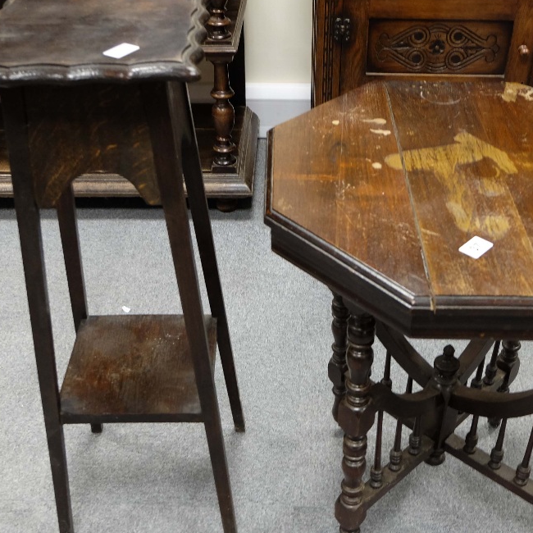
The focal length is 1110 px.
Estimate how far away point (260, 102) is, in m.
2.94
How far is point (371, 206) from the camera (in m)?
1.54
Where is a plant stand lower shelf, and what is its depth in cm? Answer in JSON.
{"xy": [133, 371], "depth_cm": 176.2}
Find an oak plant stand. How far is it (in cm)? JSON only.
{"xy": [138, 148], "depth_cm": 144.3}
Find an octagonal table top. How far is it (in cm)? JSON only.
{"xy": [491, 189], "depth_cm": 158.2}
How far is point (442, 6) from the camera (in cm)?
225.3
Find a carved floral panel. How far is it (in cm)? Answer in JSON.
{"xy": [439, 47], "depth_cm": 231.7}
